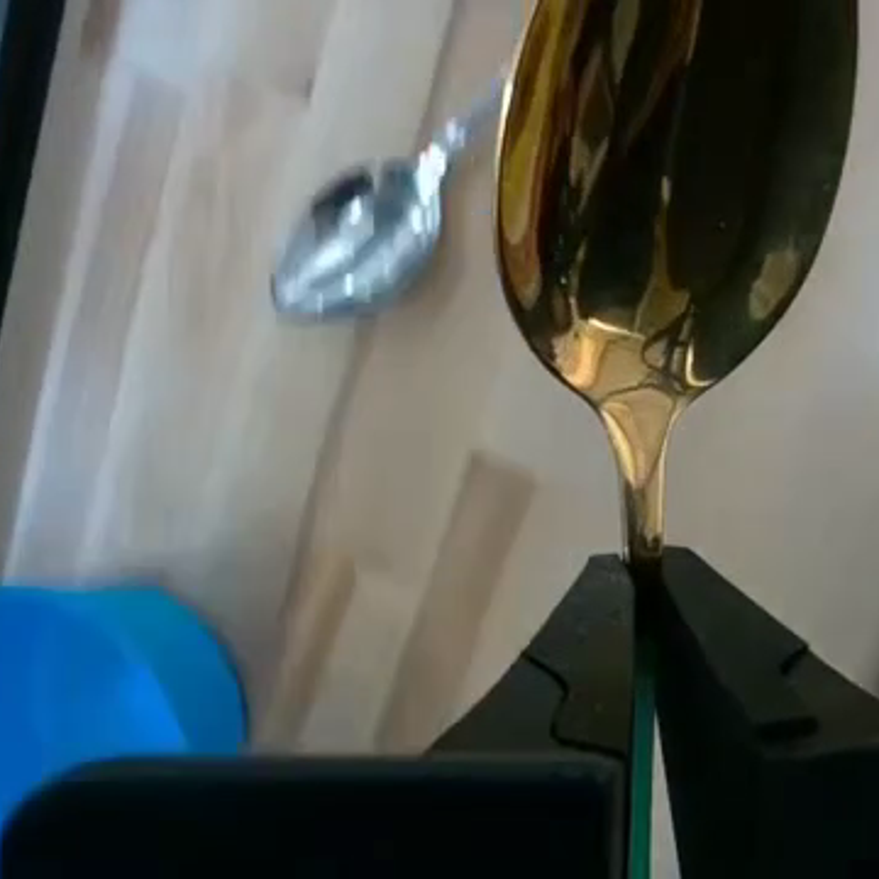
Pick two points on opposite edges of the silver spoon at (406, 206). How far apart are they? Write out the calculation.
Actual size ≈ 3.2 cm
Opposite edges: (349, 170), (440, 228)
Size in the image = sqrt((440 - 349)^2 + (228 - 170)^2) = 108 px
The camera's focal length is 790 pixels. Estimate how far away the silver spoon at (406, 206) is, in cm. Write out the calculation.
Distance = focal length * actual size / size in the image = 790 * 3.2 / 108 = 23.4 cm
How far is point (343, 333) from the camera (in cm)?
26.0
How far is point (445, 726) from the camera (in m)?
0.271
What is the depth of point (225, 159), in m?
0.261
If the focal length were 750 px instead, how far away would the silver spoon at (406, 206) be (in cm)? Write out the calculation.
Distance = focal length * actual size / size in the image = 750 * 3.2 / 108 = 22.2 cm
